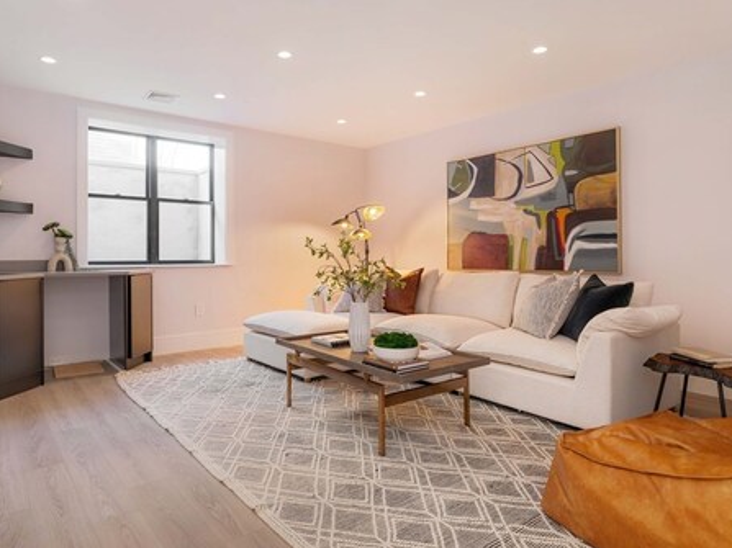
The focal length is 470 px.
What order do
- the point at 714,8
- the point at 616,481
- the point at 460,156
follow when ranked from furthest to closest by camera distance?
the point at 460,156, the point at 714,8, the point at 616,481

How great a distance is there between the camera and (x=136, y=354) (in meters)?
4.24

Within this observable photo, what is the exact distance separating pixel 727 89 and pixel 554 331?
2.18m

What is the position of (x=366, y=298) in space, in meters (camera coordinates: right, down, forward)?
(-0.01, 0.16, 3.02)

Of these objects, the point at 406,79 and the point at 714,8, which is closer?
the point at 714,8

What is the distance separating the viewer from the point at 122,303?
13.9 ft

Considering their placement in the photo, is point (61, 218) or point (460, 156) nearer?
point (61, 218)

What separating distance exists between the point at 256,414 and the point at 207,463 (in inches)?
28.7

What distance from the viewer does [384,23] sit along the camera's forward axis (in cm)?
303

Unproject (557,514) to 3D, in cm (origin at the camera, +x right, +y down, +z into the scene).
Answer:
(74, 93, 189)

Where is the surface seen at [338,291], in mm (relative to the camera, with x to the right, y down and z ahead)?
(-314, 191, 5051)

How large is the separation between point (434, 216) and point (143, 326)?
3.43 m

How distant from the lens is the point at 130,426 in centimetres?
284

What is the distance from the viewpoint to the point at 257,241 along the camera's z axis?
5.60 meters

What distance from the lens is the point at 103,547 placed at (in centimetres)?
167

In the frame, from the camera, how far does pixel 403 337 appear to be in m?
2.70

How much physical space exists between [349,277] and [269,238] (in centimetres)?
288

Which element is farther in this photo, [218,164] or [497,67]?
[218,164]

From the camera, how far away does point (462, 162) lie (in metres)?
5.33

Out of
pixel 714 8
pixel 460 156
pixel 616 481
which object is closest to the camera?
pixel 616 481

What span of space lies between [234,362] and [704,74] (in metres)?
4.52

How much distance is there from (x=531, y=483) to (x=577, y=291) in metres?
1.68

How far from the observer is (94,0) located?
2.65 meters
